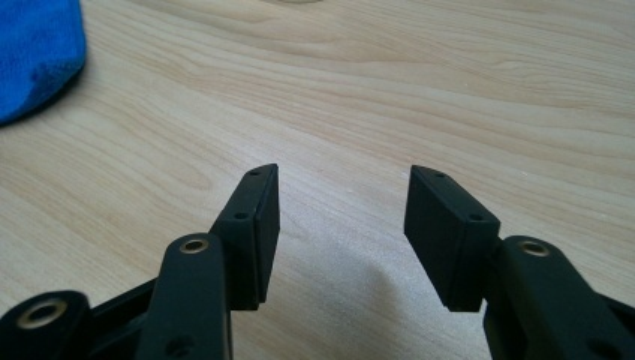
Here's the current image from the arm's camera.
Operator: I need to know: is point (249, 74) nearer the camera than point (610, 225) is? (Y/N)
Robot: N.
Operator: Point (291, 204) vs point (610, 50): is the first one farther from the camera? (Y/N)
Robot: N.
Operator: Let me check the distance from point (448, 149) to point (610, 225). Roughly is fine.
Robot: Roughly 73 mm.
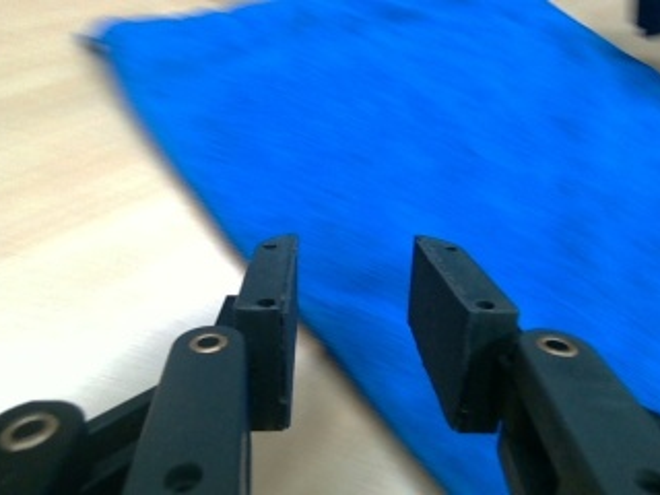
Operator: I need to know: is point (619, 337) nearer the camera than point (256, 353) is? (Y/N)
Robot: N.
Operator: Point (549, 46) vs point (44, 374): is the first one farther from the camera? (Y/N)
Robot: Y.
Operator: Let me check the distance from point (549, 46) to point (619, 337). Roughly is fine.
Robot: Roughly 211 mm.
